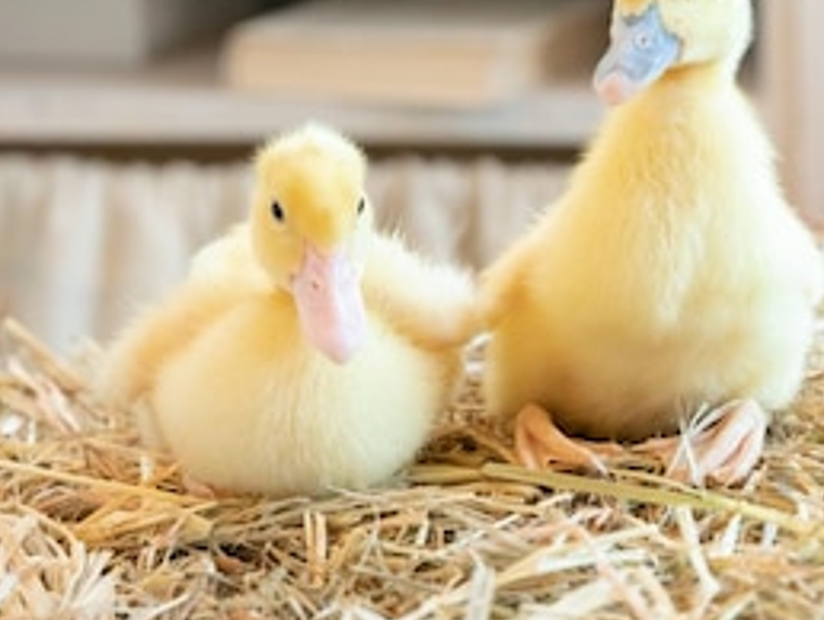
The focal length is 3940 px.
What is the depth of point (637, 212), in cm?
184.4
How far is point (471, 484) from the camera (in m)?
1.869
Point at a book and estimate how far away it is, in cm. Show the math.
Location: (419, 43)
Edge pixels: (225, 55), (605, 33)
Size in pixels = sqrt((605 - 225)^2 + (55 - 33)^2) = 381 px
True size: about 27.8 cm
Distance = focal length * true size / size in pixels = 3940 * 27.8 / 381 = 287.5 cm
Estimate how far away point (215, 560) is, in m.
1.836
